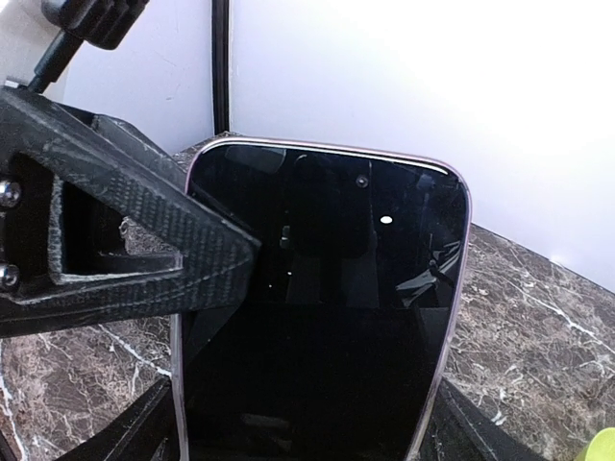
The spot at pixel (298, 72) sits 645mm from the camera.
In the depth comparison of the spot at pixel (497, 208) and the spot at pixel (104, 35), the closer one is the spot at pixel (104, 35).
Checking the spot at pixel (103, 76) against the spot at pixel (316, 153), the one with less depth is the spot at pixel (316, 153).
